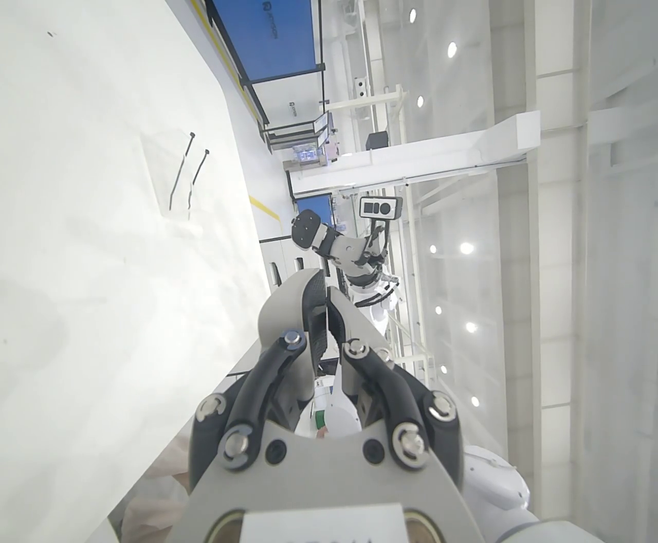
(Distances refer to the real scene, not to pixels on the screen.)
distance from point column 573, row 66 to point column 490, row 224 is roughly 1.6 m
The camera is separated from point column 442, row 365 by 4.5 m.
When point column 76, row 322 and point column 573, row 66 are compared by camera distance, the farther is point column 573, row 66.
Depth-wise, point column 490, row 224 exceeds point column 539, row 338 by 0.5 m.
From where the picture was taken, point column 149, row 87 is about 0.3 m away.
